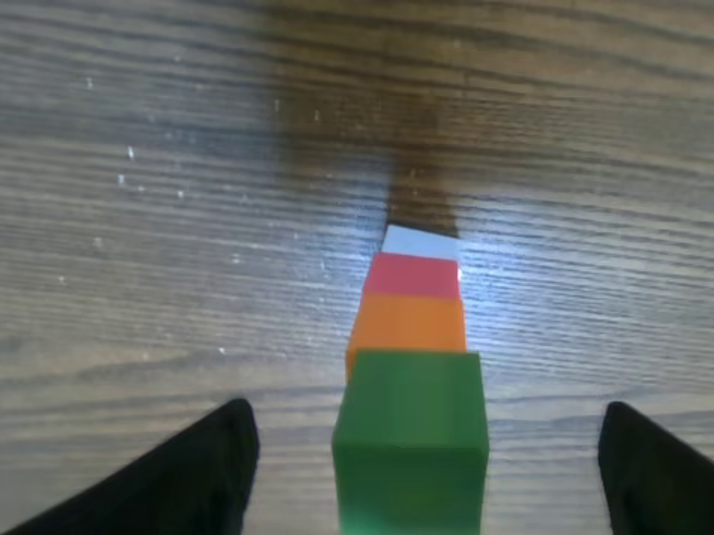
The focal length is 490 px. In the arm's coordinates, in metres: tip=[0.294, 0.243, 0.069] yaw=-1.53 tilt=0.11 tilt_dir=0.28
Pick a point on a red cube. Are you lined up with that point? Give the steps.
Red cube: pixel (416, 277)
Going straight down, the gripper lands at: (428, 425)
Error right in the picture: about -0.005 m
Error up in the picture: about 0.013 m
Picture right, in the arm's axes = (cos(yaw), sin(yaw)) = (cos(-1.53), sin(-1.53)) = (0.041, -0.999)
Picture up, in the arm's axes = (-sin(yaw), cos(yaw)) = (0.999, 0.041)
Move = error right * picture right + error up * picture up = -0.005 * (0.041, -0.999) + 0.013 * (0.999, 0.041) = (0.013, 0.006) m
New position = tip + move = (0.294, 0.243) + (0.013, 0.006) = (0.307, 0.249) m
Distance to move = sqrt(0.013^2 + 0.006^2) = 0.014 m
Lined up (within 0.02 m)? 0.014 < 0.02, so yes
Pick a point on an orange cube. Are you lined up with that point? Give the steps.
Orange cube: pixel (411, 322)
Going straight down, the gripper lands at: (428, 425)
Error right in the picture: about -0.006 m
Error up in the picture: about 0.010 m
Picture right, in the arm's axes = (cos(yaw), sin(yaw)) = (cos(-1.53), sin(-1.53)) = (0.041, -0.999)
Picture up, in the arm's axes = (-sin(yaw), cos(yaw)) = (0.999, 0.041)
Move = error right * picture right + error up * picture up = -0.006 * (0.041, -0.999) + 0.010 * (0.999, 0.041) = (0.010, 0.006) m
New position = tip + move = (0.294, 0.243) + (0.010, 0.006) = (0.304, 0.249) m
Distance to move = sqrt(0.010^2 + 0.006^2) = 0.012 m
Lined up (within 0.02 m)? 0.012 < 0.02, so yes
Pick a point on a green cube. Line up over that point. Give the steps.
Green cube: pixel (411, 427)
Going straight down, the gripper lands at: (428, 425)
Error right in the picture: about -0.003 m
Error up in the picture: about 0.006 m
Picture right, in the arm's axes = (cos(yaw), sin(yaw)) = (cos(-1.53), sin(-1.53)) = (0.041, -0.999)
Picture up, in the arm's axes = (-sin(yaw), cos(yaw)) = (0.999, 0.041)
Move = error right * picture right + error up * picture up = -0.003 * (0.041, -0.999) + 0.006 * (0.999, 0.041) = (0.006, 0.003) m
New position = tip + move = (0.294, 0.243) + (0.006, 0.003) = (0.300, 0.246) m
Distance to move = sqrt(0.006^2 + 0.003^2) = 0.007 m
Lined up to begin with (within 0.02 m)? 0.007 < 0.02, so yes
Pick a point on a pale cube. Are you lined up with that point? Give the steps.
Pale cube: pixel (422, 242)
Going straight down, the gripper lands at: (428, 425)
Error right in the picture: about -0.006 m
Error up in the picture: about 0.012 m
Picture right, in the arm's axes = (cos(yaw), sin(yaw)) = (cos(-1.53), sin(-1.53)) = (0.041, -0.999)
Picture up, in the arm's axes = (-sin(yaw), cos(yaw)) = (0.999, 0.041)
Move = error right * picture right + error up * picture up = -0.006 * (0.041, -0.999) + 0.012 * (0.999, 0.041) = (0.012, 0.006) m
New position = tip + move = (0.294, 0.243) + (0.012, 0.006) = (0.306, 0.249) m
Distance to move = sqrt(0.012^2 + 0.006^2) = 0.013 m
Lined up (within 0.02 m)? 0.013 < 0.02, so yes
